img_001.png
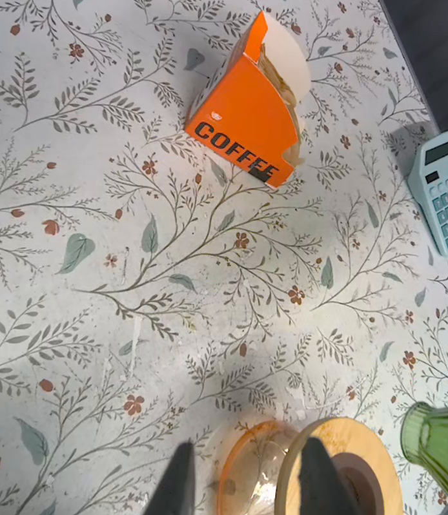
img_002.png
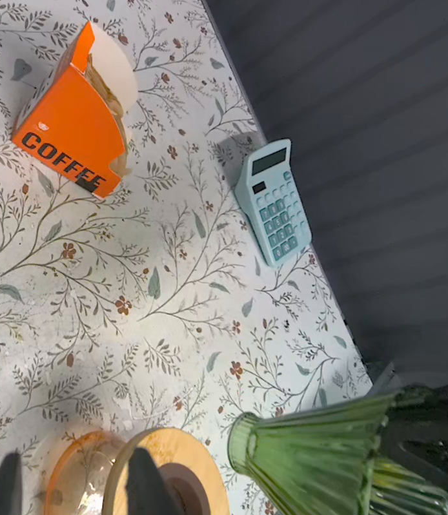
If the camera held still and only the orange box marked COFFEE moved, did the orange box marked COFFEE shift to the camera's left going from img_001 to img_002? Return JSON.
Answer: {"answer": "yes"}
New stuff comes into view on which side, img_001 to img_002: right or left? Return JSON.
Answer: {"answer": "right"}
